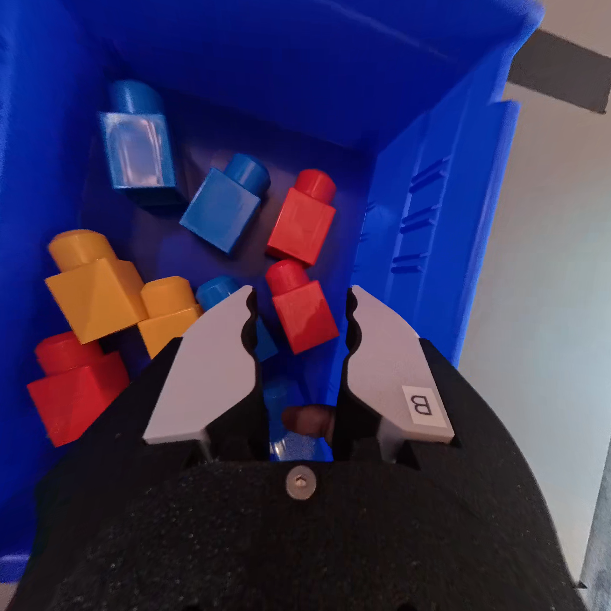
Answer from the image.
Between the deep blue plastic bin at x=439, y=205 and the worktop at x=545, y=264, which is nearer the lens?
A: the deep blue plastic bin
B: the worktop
A
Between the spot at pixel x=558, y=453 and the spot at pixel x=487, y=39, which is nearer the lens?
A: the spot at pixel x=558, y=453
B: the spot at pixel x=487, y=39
B
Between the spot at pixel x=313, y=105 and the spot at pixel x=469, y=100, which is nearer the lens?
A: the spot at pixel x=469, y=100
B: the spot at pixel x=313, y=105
A
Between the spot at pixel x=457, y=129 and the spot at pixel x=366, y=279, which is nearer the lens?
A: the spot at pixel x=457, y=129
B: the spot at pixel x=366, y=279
A
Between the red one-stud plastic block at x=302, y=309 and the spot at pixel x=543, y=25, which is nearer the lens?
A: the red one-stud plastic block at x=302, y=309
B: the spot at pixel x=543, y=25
A
